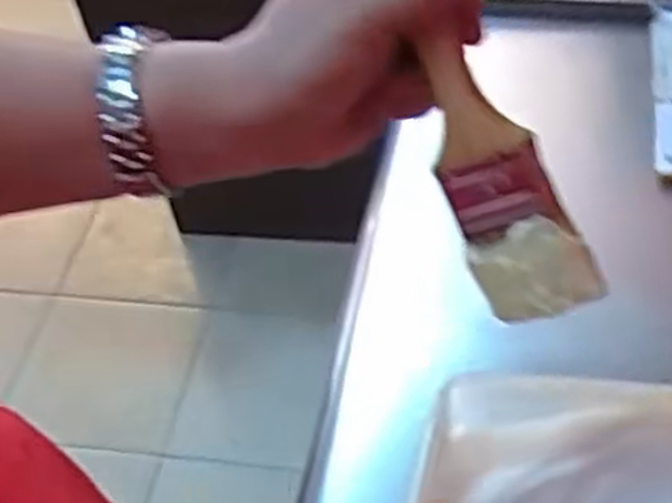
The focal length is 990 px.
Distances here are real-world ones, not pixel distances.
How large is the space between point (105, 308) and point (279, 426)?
446 mm

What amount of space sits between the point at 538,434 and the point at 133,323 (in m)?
1.33

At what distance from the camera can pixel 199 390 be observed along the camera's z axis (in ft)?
5.64

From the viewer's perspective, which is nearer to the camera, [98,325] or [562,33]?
[562,33]

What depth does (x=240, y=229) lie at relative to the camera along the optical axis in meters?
1.86

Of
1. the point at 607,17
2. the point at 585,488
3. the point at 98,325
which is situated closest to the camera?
the point at 585,488

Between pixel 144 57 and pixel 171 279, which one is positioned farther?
pixel 171 279

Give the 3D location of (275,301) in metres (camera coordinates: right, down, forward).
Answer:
(-0.107, 0.089, 1.787)

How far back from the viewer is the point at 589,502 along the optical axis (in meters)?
0.57

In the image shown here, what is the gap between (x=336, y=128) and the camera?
1.333 ft

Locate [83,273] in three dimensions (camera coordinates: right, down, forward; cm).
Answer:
(-46.6, 4.1, 188.2)

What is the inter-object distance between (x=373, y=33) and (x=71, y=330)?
5.096ft

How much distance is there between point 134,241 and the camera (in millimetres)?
1907

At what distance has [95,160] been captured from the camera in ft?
1.37

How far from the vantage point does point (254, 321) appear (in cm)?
178.0

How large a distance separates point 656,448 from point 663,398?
0.03 m

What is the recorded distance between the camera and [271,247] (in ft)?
6.08

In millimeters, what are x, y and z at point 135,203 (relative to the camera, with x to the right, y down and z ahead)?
(-377, -92, 1917)

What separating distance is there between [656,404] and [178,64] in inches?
13.61

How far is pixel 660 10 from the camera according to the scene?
36.16 inches

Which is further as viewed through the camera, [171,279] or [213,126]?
[171,279]

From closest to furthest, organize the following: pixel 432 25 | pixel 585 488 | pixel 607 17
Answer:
pixel 432 25 → pixel 585 488 → pixel 607 17

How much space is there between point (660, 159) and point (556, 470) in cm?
31.7
